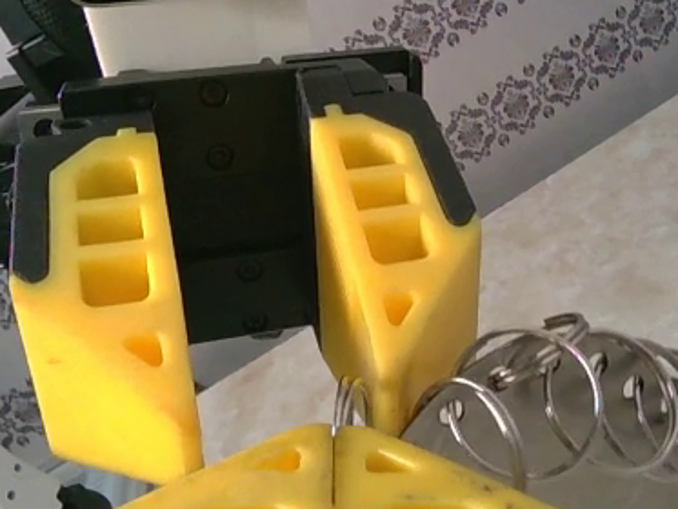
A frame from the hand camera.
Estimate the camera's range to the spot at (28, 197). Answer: Estimated at 0.124 meters.
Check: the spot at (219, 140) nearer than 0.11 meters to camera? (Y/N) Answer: N
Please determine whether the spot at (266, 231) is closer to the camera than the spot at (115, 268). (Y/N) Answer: N
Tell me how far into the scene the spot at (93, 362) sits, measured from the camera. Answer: The spot at (93, 362) sits about 0.104 meters away.
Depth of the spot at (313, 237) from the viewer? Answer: I'd say 0.173 meters.
